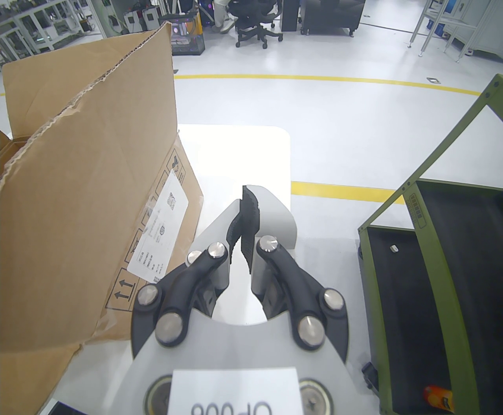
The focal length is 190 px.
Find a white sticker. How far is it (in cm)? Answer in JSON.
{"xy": [149, 261], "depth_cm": 20.9}
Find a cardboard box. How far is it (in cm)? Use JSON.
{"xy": [112, 153], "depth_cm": 12.0}
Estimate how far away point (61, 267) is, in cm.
9.5
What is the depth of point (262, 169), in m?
0.413
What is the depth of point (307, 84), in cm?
180.8
